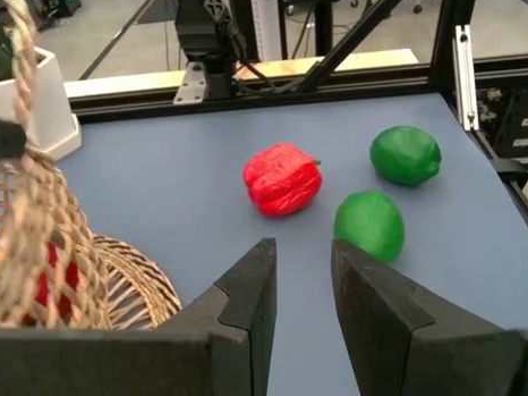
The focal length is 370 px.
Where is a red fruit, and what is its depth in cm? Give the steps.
Pixel: (283, 178)
Opposite edges: (250, 196), (317, 162)
Span in pixels = √((317 - 250)² + (196 - 162)²) = 75 px
Real span ≈ 8.4 cm
Depth = focal length × real span / span in pixels = 370 × 8.4 / 75 = 41.4 cm
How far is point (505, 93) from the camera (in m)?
0.609
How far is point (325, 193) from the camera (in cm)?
45.5
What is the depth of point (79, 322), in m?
0.253
